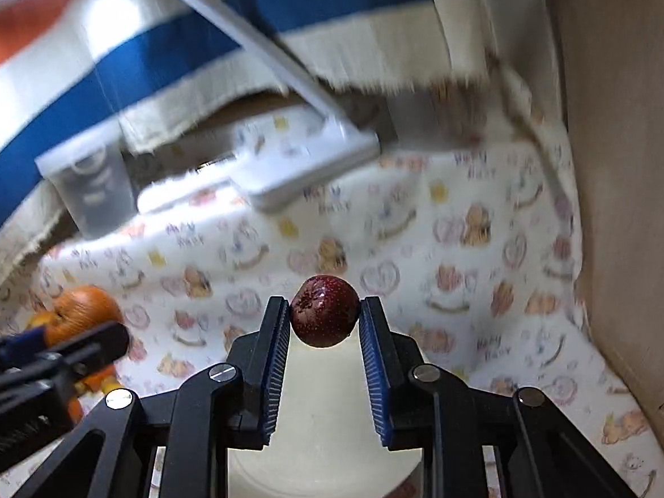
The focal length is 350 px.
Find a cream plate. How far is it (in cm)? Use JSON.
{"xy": [325, 464], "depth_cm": 20.1}
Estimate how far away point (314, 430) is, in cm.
22.9
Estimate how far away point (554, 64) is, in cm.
24.4
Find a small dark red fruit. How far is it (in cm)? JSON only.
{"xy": [325, 303], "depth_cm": 11.3}
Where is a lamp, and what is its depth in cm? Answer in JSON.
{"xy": [268, 175], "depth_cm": 27.9}
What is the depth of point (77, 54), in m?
0.280
